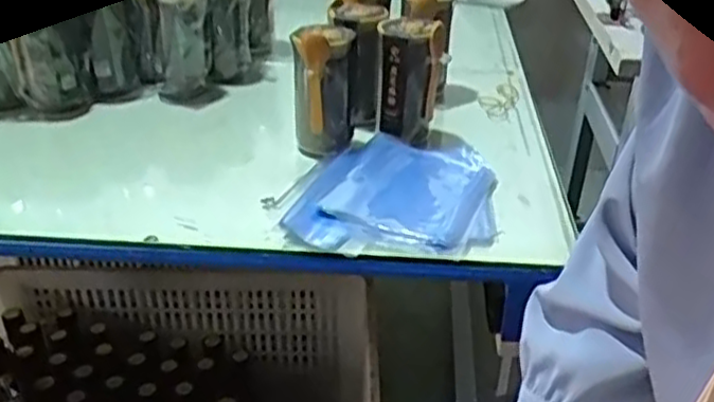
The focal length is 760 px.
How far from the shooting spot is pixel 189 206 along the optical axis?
3.293ft

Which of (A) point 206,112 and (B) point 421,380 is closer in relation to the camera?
(A) point 206,112

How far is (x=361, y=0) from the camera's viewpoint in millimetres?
907

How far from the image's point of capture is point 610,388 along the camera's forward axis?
46.8cm

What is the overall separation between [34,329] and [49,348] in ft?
0.208

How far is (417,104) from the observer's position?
0.838 m

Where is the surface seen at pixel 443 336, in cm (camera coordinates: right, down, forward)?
(15.1, 23.8, 131.7)

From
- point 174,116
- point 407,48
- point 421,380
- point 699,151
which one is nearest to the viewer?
point 699,151

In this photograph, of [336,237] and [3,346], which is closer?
[336,237]

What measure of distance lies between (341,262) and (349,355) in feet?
1.994

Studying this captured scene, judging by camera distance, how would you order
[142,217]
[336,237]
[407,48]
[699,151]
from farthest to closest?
[142,217] > [407,48] > [336,237] > [699,151]

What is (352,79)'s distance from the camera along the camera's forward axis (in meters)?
0.840

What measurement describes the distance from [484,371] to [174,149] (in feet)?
2.172

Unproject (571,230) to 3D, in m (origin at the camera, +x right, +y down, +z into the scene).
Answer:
(0.204, 0.028, 0.716)

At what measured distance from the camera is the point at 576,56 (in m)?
1.657

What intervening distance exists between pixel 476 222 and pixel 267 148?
1.446ft

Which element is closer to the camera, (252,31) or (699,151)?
(699,151)

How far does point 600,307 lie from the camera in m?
0.491

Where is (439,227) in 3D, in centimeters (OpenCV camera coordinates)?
(7.5, 2.5, 68.7)

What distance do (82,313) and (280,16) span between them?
54.8 centimetres

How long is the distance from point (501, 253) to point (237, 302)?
61.9cm

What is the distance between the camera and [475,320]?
135.1cm

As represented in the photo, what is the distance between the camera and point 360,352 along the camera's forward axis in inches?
48.28
